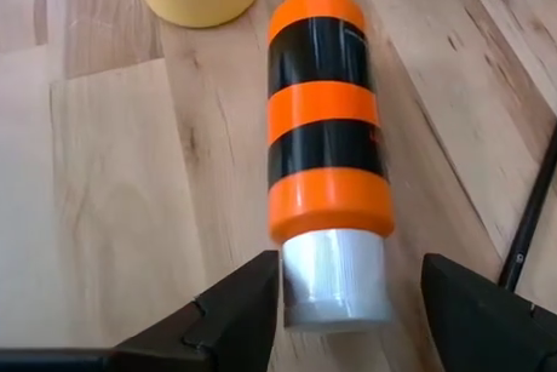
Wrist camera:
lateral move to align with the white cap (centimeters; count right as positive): -0.6
